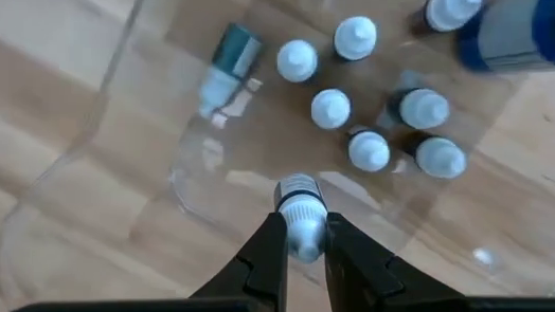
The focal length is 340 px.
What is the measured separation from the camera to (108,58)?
0.20m

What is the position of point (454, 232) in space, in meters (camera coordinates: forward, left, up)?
(0.202, -0.105, -0.045)

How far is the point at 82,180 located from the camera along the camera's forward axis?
0.21 m

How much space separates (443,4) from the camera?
14.3 cm

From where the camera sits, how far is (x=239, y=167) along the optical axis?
20.4 cm

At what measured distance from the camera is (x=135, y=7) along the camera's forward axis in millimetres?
192

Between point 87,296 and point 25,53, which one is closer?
point 25,53

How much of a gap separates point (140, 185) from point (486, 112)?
0.673 ft

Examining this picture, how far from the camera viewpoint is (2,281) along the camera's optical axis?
22.8 cm

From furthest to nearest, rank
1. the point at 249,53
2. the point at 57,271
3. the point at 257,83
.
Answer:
the point at 57,271 > the point at 257,83 > the point at 249,53

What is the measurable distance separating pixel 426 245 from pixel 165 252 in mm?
162

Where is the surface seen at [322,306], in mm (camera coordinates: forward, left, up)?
(216, -29, -96)

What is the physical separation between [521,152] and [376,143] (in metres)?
0.10

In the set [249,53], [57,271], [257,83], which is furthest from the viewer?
[57,271]

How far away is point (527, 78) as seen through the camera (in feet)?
0.61

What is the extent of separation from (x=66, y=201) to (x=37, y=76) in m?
0.08

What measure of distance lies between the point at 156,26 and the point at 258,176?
4.02 inches

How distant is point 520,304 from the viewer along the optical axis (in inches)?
1.36

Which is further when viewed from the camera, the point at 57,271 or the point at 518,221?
the point at 57,271

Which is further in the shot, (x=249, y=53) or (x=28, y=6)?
(x=28, y=6)

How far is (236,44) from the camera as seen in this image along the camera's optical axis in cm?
17.1

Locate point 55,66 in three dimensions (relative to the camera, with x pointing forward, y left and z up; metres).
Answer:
(0.200, 0.130, 0.053)

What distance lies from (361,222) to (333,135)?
5.5 cm
